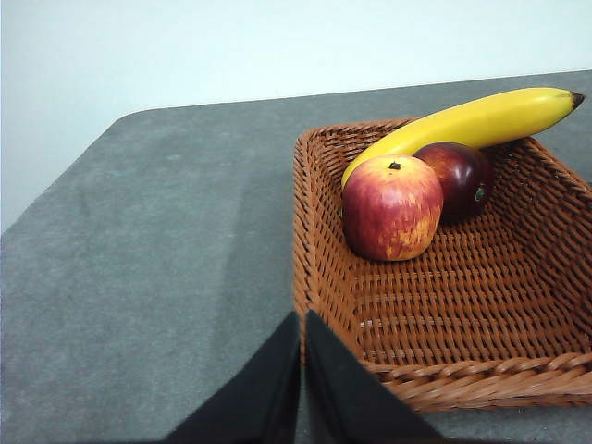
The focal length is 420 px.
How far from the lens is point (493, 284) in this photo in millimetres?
285

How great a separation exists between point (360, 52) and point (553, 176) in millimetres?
446

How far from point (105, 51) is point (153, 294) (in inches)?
19.54

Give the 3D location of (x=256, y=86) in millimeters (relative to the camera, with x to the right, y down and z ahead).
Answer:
(-75, -222, 686)

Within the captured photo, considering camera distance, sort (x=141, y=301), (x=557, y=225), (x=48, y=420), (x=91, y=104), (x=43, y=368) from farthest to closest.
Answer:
(x=91, y=104), (x=141, y=301), (x=557, y=225), (x=43, y=368), (x=48, y=420)

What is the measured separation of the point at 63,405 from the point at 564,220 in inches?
13.06

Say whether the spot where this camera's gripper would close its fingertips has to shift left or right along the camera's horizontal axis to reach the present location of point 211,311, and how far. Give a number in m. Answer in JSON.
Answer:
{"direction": "left", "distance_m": 0.065}

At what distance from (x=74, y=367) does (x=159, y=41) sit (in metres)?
0.535

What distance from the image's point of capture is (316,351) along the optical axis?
3.80 inches

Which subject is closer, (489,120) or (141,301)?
(141,301)

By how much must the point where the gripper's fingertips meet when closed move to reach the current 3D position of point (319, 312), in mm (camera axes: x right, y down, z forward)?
(7, 15, 84)

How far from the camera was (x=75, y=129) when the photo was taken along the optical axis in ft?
2.315

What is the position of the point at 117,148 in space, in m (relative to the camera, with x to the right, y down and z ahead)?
(-0.255, -0.102, 0.580)

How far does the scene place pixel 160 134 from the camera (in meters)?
0.614

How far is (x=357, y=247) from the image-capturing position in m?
0.308

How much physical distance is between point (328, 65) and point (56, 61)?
421 mm

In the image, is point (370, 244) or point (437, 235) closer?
point (370, 244)

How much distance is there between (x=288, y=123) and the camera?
1.994 ft

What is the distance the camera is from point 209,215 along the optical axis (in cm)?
40.5

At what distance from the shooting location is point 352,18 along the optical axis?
64.0 cm

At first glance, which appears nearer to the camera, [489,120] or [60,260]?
[489,120]

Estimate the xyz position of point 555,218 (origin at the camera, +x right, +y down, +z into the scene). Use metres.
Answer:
(0.173, -0.003, 0.289)

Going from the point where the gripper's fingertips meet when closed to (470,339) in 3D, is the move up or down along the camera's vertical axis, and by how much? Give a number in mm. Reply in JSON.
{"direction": "down", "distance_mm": 40}

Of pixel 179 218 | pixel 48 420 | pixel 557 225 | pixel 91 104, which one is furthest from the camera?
pixel 91 104

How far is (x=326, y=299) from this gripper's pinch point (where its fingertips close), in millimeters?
108

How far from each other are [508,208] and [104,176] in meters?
0.432

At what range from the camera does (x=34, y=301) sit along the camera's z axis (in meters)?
0.321
